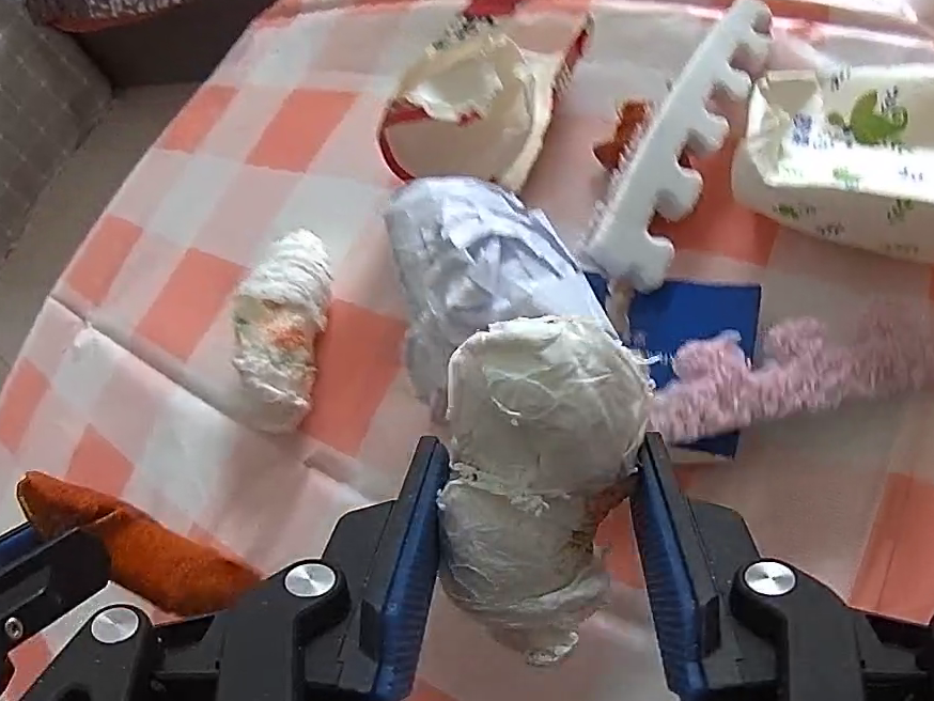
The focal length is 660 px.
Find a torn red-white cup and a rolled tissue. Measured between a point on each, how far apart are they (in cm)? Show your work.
Torn red-white cup: pixel (476, 100), depth ≈ 24.1 cm
Rolled tissue: pixel (283, 330), depth ≈ 23.4 cm
Gap across the image ≈ 11.3 cm
Depth gap = 24.1 - 23.4 = 0.7 cm
Straight-line distance = √(gap across the image² + depth gap²) = √(11.3² + 0.7²) = 11.3 cm
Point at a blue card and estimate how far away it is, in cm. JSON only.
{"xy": [695, 325], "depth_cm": 19.3}
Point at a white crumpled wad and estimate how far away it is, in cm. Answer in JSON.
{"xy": [534, 442], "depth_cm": 10.0}
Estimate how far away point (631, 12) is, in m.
0.289
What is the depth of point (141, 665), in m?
0.058
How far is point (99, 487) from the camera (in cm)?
25.5
